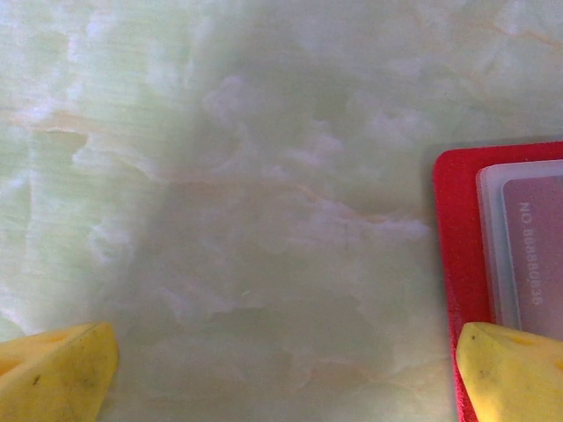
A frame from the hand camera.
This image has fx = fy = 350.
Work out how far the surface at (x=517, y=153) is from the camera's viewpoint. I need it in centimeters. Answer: 9.7 cm
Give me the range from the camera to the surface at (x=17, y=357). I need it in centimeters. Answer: 7.0 cm
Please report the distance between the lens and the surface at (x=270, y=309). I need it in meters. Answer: 0.097 m
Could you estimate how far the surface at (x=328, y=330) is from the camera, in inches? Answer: 3.8 in
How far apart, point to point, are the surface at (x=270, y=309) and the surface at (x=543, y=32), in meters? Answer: 0.120 m
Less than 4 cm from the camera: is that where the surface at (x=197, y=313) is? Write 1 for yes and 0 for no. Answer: 0
